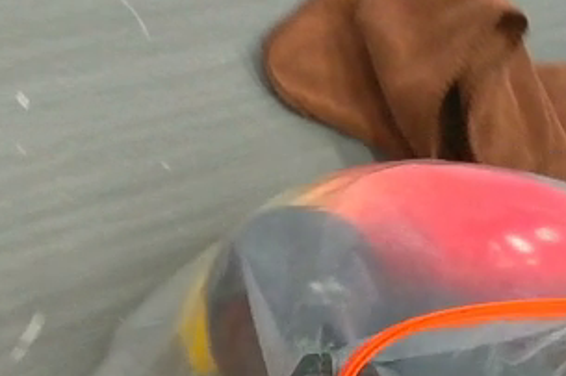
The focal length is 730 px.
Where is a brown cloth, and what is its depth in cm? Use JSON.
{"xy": [405, 56], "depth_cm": 40.7}
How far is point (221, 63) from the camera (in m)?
0.417
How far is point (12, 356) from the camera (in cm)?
32.0
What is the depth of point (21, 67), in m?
0.370
